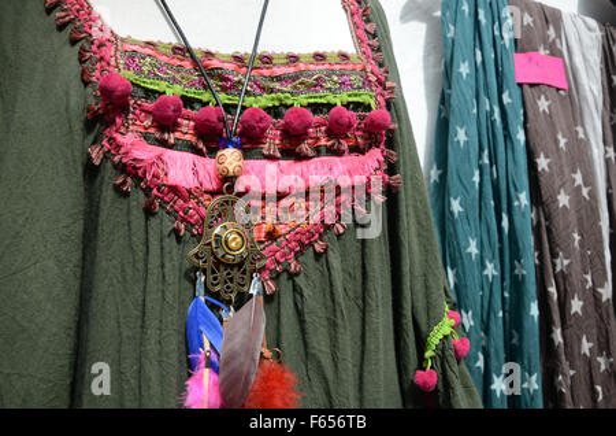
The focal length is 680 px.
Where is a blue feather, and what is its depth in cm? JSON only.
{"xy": [203, 327], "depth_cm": 47.6}
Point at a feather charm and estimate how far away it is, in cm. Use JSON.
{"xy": [241, 350], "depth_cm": 45.8}
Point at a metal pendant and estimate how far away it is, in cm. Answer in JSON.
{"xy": [227, 248], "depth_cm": 48.4}
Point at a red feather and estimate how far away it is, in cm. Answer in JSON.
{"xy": [274, 387], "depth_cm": 46.5}
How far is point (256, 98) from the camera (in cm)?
53.2
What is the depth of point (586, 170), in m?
0.68
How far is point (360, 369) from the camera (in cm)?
51.8
